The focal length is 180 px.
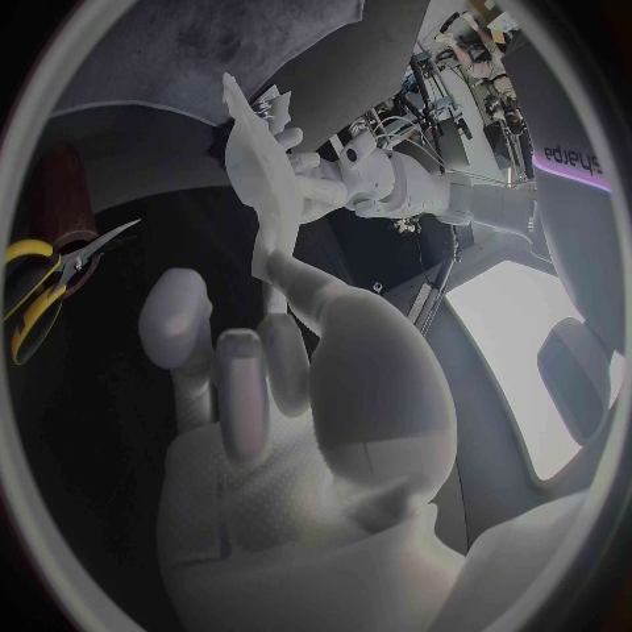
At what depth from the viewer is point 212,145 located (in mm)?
247

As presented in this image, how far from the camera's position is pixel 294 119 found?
13.41 inches

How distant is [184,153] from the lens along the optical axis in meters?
0.21

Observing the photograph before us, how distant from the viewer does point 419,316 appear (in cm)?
67.2

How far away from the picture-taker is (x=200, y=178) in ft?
0.99

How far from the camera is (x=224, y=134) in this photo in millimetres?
240

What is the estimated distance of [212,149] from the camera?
251 millimetres

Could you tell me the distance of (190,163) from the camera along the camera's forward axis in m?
0.24

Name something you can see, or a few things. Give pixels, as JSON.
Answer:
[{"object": "sheet mask", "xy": [257, 173]}]

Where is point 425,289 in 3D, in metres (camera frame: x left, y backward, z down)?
(-0.518, -0.697, -0.097)
